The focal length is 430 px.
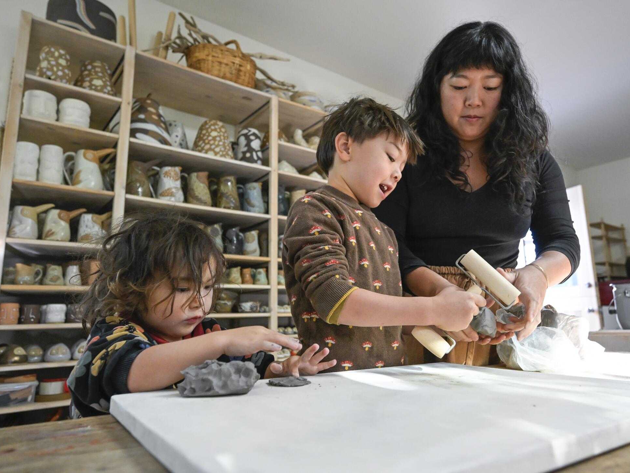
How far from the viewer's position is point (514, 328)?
0.75m

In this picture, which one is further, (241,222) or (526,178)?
(241,222)

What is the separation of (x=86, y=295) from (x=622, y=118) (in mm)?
4622

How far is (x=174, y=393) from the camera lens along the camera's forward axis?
467 millimetres

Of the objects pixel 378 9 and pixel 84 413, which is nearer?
pixel 84 413

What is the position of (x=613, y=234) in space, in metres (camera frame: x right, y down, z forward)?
(3.37, -0.02, 4.88)

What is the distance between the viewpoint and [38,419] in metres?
1.65

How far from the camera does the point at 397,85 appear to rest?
3420 mm

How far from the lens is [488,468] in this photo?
9.7 inches

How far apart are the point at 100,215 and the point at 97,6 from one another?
927 millimetres

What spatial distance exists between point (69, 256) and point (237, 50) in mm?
1263

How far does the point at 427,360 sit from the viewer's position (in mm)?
885

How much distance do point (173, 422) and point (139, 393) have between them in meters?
0.16

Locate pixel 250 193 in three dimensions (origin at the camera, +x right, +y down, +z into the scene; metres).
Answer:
(-0.32, -0.22, 2.14)

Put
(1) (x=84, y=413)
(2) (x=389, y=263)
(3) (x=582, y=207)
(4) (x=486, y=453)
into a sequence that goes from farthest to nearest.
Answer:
(3) (x=582, y=207), (2) (x=389, y=263), (1) (x=84, y=413), (4) (x=486, y=453)

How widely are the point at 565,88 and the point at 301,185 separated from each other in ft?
8.02

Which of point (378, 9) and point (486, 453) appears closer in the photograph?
point (486, 453)

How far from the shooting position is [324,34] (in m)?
2.73

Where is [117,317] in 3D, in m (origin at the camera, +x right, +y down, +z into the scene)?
(-0.31, 0.13, 0.67)

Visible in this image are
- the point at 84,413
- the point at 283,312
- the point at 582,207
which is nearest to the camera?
the point at 84,413

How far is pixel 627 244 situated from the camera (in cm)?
481

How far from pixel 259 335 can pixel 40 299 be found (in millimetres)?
1609

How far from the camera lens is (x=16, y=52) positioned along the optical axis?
1.58 metres
